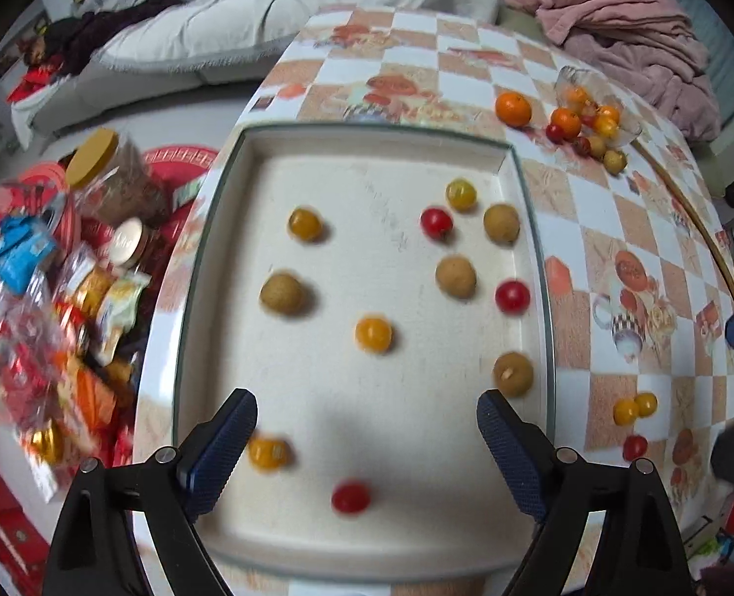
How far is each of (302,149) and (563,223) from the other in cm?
22.4

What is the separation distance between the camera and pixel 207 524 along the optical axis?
134 millimetres

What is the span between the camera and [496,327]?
0.183m

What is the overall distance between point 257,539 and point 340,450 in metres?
0.086

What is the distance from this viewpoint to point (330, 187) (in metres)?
0.211

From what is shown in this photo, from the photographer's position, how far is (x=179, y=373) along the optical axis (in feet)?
0.455

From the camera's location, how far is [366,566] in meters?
0.124

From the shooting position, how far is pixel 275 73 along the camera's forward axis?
268 millimetres

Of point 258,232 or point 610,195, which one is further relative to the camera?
point 610,195

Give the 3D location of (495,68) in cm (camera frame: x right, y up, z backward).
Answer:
(16.6, 30.0, -28.5)

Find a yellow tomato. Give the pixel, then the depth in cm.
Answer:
[269, 452], 14.0 cm

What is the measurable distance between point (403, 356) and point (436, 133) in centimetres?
16.1

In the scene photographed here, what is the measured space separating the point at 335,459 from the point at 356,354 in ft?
0.209

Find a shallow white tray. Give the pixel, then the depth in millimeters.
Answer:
(379, 135), 201 millimeters

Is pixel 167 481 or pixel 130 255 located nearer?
pixel 167 481

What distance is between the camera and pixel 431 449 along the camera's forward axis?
15.9cm

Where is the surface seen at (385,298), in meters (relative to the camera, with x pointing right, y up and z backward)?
(0.011, 0.000, -0.185)

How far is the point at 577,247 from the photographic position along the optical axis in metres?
0.208

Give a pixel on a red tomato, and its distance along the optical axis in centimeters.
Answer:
[350,497], 13.6 centimeters

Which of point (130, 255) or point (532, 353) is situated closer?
point (532, 353)
